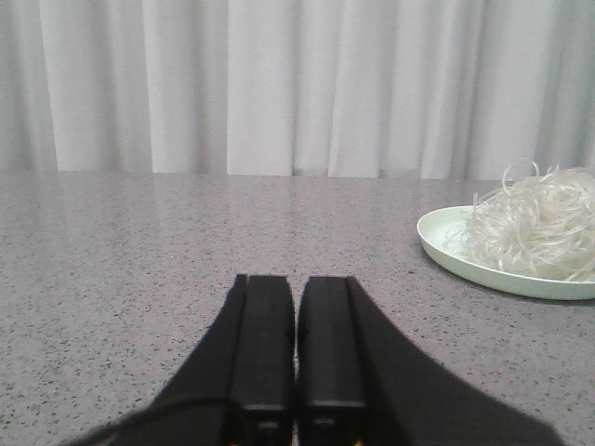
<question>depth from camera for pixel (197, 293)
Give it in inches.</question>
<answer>13.8</answer>
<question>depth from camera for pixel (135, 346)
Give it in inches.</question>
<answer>11.2</answer>
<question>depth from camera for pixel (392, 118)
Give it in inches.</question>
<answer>28.0</answer>
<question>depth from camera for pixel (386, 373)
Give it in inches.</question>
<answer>2.9</answer>
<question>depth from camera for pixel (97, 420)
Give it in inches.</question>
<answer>8.9</answer>
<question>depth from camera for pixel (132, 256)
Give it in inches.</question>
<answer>16.3</answer>
